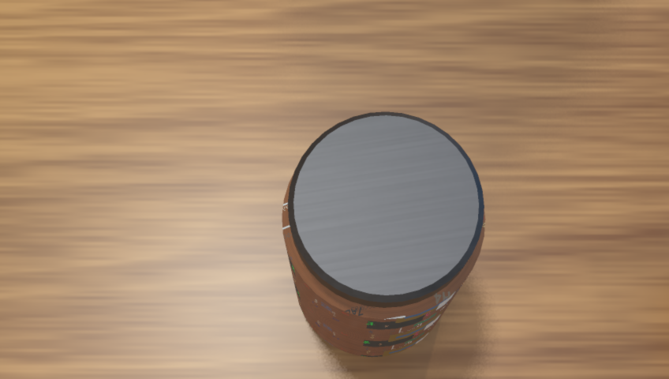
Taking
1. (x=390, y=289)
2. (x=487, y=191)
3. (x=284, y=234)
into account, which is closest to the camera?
(x=390, y=289)

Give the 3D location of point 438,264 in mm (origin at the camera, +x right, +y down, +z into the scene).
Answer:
(33, 24, 338)

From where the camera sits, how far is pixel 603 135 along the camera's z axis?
50.1 cm

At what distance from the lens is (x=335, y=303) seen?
1.163ft

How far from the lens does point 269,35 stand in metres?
0.51

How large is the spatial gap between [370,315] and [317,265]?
29 mm

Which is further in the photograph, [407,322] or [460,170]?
[407,322]

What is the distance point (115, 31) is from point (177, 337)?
151mm

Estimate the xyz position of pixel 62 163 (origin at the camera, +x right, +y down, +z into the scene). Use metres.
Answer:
(-0.126, -0.012, 0.498)

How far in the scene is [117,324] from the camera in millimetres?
479

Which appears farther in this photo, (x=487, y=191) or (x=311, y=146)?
(x=487, y=191)

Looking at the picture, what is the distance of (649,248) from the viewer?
487 millimetres

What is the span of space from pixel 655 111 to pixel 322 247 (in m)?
0.23

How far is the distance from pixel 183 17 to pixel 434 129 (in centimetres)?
20.8

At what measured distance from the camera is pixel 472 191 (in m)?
0.34

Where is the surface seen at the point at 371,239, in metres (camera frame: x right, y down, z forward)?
(0.012, 0.016, 0.340)

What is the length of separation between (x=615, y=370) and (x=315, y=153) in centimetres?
20.3

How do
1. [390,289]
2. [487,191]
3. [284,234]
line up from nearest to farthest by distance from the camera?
[390,289], [284,234], [487,191]

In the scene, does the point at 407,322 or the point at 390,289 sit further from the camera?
the point at 407,322

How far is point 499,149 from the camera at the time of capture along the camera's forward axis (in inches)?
19.66

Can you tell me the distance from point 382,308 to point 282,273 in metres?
0.14

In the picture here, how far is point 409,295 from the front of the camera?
33.7 centimetres

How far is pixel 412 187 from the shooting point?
0.34 meters
